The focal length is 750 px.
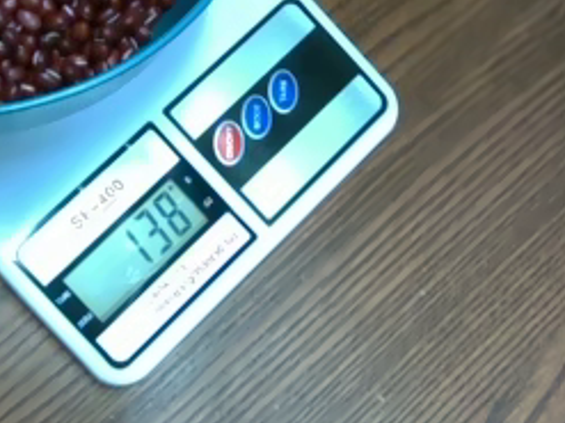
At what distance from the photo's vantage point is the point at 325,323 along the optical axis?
28.3 cm

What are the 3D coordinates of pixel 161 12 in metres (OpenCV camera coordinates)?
(-0.039, -0.064, 0.239)

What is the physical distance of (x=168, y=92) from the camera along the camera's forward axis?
0.26 m

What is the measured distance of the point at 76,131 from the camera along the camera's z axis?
251mm

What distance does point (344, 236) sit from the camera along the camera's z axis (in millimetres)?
293

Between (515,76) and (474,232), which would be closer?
(474,232)

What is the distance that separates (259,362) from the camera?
27.3cm

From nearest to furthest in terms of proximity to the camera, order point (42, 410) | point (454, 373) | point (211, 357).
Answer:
point (42, 410)
point (211, 357)
point (454, 373)

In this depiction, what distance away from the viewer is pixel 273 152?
27.5 centimetres

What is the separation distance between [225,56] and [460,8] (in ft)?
0.36

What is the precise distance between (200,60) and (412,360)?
135mm

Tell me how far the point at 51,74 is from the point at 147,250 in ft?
0.23

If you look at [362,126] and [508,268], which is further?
[508,268]

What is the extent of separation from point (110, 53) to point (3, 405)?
0.13 metres

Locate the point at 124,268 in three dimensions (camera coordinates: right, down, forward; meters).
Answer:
(-0.054, 0.020, 0.251)

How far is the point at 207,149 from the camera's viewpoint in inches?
10.47

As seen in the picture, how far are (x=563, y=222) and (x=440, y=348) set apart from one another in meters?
0.07

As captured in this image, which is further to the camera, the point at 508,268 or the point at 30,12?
the point at 508,268

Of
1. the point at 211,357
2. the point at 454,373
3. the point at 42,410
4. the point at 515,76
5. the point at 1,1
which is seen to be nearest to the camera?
the point at 1,1

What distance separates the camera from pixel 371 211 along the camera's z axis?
298 millimetres

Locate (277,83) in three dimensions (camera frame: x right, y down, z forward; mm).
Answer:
(-3, -47, 279)

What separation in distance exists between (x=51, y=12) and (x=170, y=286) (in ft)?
0.32

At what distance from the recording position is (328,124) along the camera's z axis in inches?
11.17
